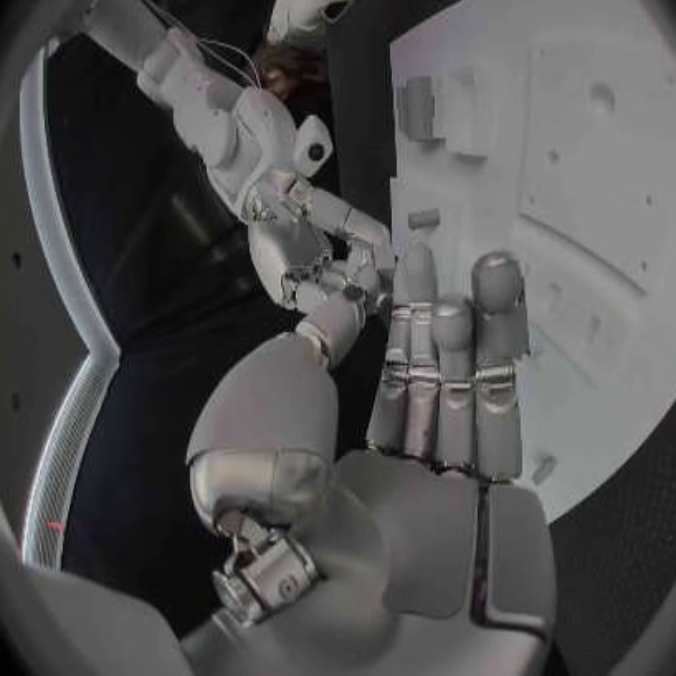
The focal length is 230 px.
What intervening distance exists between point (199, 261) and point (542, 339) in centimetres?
138.9

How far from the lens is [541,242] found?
118 mm

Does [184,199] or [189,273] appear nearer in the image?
[184,199]

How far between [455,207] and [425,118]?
8.3 centimetres

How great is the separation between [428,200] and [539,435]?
0.789 feet

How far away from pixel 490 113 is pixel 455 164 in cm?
6.3

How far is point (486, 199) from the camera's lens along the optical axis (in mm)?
160

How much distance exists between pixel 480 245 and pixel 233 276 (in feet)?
4.33

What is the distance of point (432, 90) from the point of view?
0.518ft

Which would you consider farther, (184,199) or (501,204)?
(184,199)

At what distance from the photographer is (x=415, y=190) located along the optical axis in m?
0.25

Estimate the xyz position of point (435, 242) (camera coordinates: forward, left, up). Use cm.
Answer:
(24.1, -11.5, 9.2)

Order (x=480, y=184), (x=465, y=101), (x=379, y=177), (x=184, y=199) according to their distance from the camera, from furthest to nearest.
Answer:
(x=184, y=199) → (x=379, y=177) → (x=480, y=184) → (x=465, y=101)

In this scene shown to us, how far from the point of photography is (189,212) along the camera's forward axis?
2.934 ft

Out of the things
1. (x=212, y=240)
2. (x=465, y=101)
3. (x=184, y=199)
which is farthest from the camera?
(x=212, y=240)

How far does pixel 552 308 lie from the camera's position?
11.8 centimetres

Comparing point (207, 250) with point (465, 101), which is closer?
point (465, 101)

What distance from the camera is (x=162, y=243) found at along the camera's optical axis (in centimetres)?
93.3

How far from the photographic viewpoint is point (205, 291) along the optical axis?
4.010 feet

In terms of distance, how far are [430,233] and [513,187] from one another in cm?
12.1

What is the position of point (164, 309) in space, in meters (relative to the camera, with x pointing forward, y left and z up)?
(1.178, 1.099, 0.127)

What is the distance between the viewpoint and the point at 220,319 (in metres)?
1.32

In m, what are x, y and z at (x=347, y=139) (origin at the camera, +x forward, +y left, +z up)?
(0.452, -0.016, 0.378)
